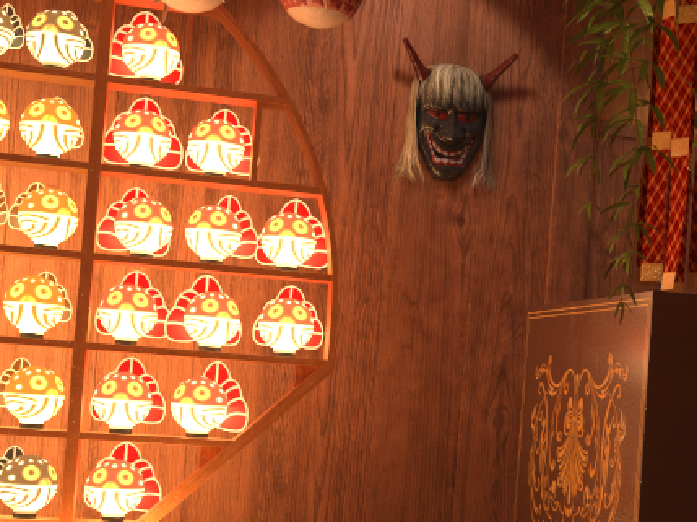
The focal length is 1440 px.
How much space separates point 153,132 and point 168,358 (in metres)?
0.84

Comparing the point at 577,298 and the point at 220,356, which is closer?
the point at 220,356

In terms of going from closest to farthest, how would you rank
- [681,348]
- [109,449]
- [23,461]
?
[681,348] < [23,461] < [109,449]

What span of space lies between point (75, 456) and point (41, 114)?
0.83 meters

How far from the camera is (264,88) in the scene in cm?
442

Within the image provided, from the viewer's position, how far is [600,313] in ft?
10.1

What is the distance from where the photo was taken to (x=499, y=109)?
14.8 ft

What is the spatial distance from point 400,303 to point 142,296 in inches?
38.2

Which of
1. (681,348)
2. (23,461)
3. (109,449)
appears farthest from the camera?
(109,449)

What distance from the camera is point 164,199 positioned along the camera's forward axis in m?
4.36

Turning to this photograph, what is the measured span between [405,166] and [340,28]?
46 cm

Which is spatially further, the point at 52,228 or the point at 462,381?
the point at 462,381

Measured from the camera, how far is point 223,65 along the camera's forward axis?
4414mm

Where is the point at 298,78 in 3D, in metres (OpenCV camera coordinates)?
(-0.14, -0.54, 4.44)

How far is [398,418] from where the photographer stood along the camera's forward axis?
439 cm

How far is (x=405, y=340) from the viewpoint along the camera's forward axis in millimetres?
4412

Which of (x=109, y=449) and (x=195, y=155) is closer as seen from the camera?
(x=195, y=155)

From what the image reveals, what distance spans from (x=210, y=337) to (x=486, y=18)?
146 centimetres

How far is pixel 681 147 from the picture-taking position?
2946 mm

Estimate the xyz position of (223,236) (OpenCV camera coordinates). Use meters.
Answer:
(-0.31, -0.06, 3.74)

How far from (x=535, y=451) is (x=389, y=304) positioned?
43.0 inches

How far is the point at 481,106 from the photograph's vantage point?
4425 millimetres

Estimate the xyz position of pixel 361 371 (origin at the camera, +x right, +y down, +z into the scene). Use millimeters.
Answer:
(40, 334, 4389)
